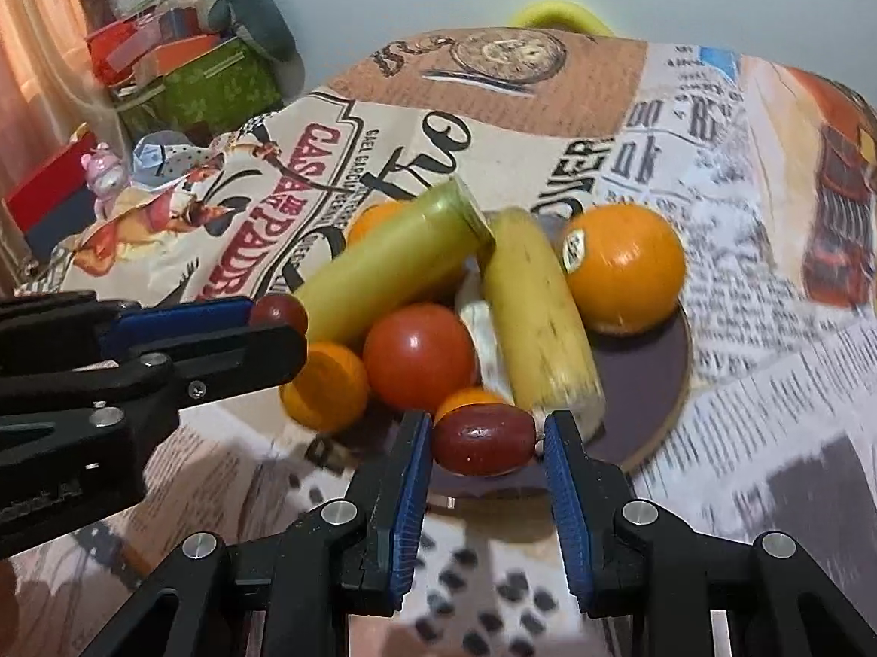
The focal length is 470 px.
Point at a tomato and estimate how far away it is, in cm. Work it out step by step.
Location: (419, 355)
Edge pixels: (373, 389), (463, 324)
Span in the image = √((463 − 373)² + (389 − 324)²) = 111 px
Real span ≈ 4.6 cm
Distance = focal length × real span ÷ span in the image = 470 × 4.6 ÷ 111 = 19.5 cm
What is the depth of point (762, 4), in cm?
82.6
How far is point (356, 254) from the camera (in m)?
0.20
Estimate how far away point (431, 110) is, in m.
0.42
